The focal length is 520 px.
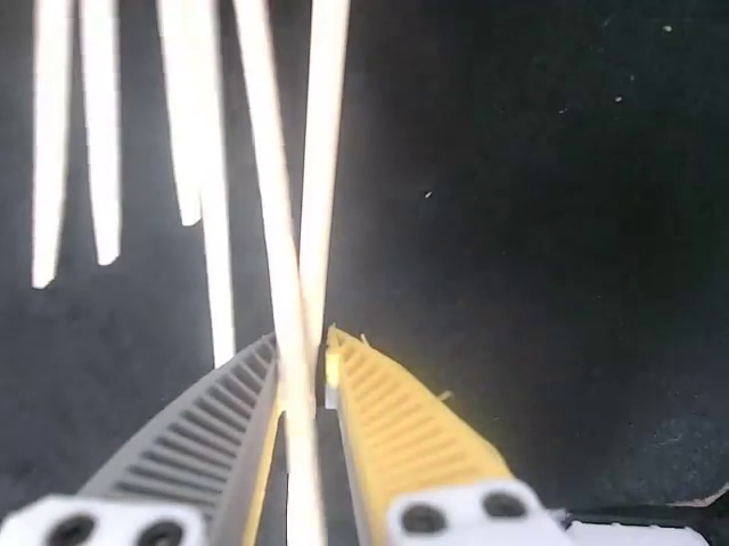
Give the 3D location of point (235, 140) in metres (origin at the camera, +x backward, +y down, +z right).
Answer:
(-0.154, -0.037, -0.035)

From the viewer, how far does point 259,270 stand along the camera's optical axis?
169 millimetres

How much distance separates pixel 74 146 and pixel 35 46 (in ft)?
0.094

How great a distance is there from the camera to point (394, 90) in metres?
0.147

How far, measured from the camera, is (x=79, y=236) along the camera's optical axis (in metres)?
0.167

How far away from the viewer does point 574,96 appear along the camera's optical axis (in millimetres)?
145

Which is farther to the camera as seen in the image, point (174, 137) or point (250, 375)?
point (174, 137)

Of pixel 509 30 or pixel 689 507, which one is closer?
pixel 509 30

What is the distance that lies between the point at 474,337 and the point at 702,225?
0.077m

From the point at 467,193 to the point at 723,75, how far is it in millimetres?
76

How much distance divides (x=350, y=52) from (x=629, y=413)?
0.154 m

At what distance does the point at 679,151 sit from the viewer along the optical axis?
0.150 meters

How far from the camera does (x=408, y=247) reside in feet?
0.539

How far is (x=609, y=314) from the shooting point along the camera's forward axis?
0.559 feet

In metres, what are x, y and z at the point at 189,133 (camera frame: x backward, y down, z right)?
(-0.153, -0.039, -0.048)

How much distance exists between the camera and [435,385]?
18.2cm

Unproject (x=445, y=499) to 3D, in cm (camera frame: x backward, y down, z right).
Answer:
(-7.5, 3.4, 1.4)

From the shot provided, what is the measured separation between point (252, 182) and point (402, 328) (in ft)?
0.225

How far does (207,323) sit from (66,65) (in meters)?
0.088

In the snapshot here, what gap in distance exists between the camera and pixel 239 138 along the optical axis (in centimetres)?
15.3
